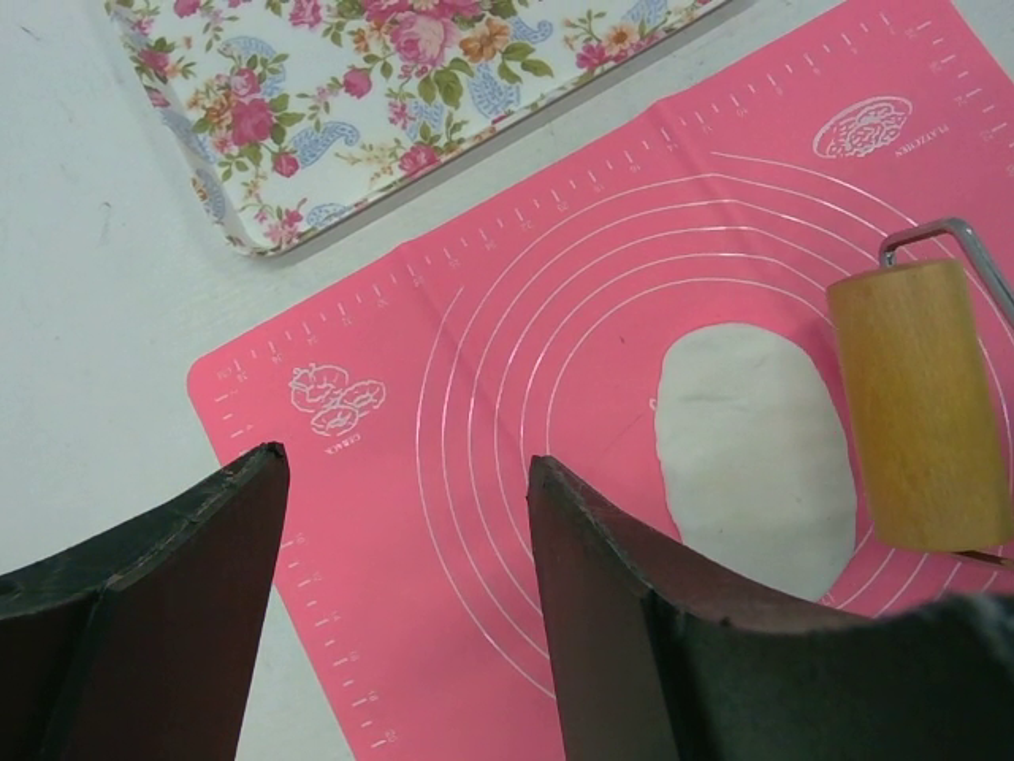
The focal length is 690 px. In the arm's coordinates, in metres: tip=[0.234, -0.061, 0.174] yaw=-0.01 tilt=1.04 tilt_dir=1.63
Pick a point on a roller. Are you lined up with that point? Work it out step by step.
Roller: pixel (913, 368)
Going straight down, the gripper lands at: (460, 480)
Error right in the image ≈ 0.153 m
Error up in the image ≈ 0.035 m
Image right, in the arm's axes = (cos(yaw), sin(yaw)) = (cos(-0.01), sin(-0.01)) = (1.000, -0.010)
Image up, in the arm's axes = (-sin(yaw), cos(yaw)) = (0.010, 1.000)
Move = error right · image right + error up · image up = 0.153 · (1.000, -0.010) + 0.035 · (0.010, 1.000) = (0.153, 0.033) m
Target = tip + move = (0.234, -0.061) + (0.153, 0.033) = (0.387, -0.028) m
Distance to move = √(0.153² + 0.033²) = 0.157 m
Lined up (within 0.02 m)? 0.157 ≥ 0.02, so no
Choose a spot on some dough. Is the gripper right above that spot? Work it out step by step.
Dough: pixel (750, 436)
Going straight down, the gripper lands at: (460, 480)
Error right in the image ≈ 0.127 m
Error up in the image ≈ 0.019 m
Image right, in the arm's axes = (cos(yaw), sin(yaw)) = (cos(-0.01), sin(-0.01)) = (1.000, -0.010)
Image up, in the arm's axes = (-sin(yaw), cos(yaw)) = (0.010, 1.000)
Move = error right · image right + error up · image up = 0.127 · (1.000, -0.010) + 0.019 · (0.010, 1.000) = (0.127, 0.018) m
Target = tip + move = (0.234, -0.061) + (0.127, 0.018) = (0.361, -0.043) m
Distance to move = √(0.127² + 0.018²) = 0.128 m
Lined up (within 0.02 m)? 0.128 ≥ 0.02, so no
